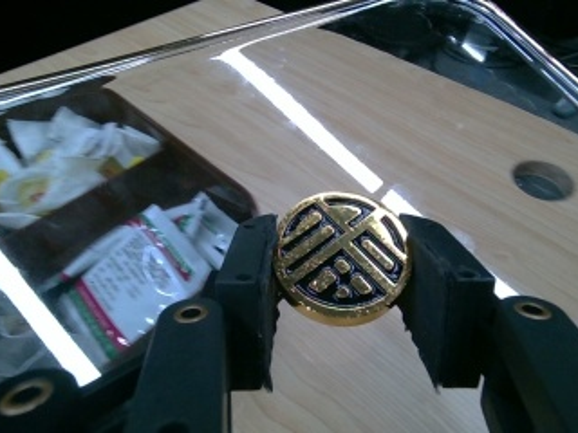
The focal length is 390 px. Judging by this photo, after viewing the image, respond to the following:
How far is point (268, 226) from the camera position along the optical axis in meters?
0.095

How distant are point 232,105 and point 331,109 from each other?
0.106m

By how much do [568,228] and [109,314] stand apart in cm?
32.2

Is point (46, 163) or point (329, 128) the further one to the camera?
point (329, 128)

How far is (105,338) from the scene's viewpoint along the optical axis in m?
0.202

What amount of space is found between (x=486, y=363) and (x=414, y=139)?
12.77 inches

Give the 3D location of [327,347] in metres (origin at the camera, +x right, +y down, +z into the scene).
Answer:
(0.024, 0.081, 0.243)

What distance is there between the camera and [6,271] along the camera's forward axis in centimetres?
22.8

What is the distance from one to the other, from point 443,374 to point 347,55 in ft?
1.531

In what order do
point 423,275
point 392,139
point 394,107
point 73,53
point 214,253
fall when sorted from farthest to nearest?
point 73,53 > point 394,107 > point 392,139 > point 214,253 > point 423,275

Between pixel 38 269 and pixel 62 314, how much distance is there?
0.039 meters

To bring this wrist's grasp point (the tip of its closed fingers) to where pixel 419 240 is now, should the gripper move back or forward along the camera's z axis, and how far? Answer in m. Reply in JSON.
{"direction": "back", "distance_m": 0.028}

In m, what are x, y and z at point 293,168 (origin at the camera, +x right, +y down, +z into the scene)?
(0.005, -0.043, 0.351)

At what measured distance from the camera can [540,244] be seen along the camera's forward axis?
0.283 m

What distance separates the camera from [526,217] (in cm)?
30.0

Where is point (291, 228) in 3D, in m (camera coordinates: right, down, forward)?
(0.001, 0.003, 0.096)

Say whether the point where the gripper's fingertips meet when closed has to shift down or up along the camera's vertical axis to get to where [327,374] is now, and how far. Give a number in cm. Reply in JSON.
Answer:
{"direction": "down", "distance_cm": 8.8}

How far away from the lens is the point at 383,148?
1.188ft

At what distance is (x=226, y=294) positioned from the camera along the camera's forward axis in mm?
71

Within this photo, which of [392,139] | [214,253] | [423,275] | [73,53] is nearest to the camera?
[423,275]

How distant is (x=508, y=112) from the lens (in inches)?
15.24

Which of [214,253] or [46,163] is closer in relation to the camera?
[214,253]

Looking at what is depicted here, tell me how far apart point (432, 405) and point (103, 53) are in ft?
1.773

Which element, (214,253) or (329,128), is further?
(329,128)

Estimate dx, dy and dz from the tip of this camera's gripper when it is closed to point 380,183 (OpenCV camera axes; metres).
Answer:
(0.065, -0.035, 0.221)

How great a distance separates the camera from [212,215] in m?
0.273

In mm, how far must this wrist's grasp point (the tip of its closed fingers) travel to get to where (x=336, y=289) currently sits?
28
